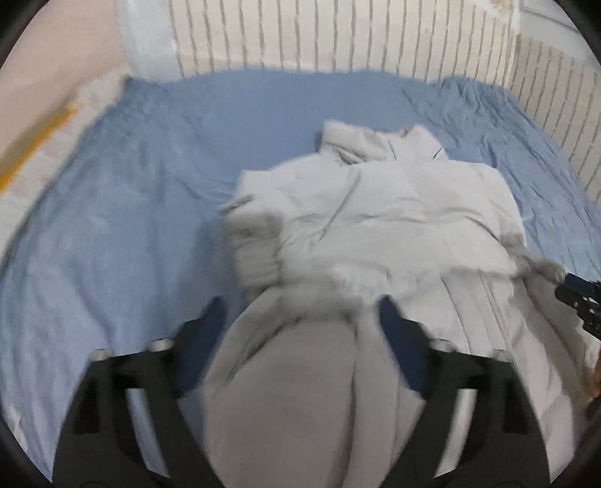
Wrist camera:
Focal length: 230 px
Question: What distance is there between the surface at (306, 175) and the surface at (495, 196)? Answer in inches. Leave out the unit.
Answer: 13.0

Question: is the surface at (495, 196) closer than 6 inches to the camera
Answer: no

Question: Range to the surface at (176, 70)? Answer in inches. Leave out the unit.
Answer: 31.5

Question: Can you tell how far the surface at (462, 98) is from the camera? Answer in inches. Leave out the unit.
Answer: 30.5

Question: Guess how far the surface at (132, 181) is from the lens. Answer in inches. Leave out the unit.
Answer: 20.7

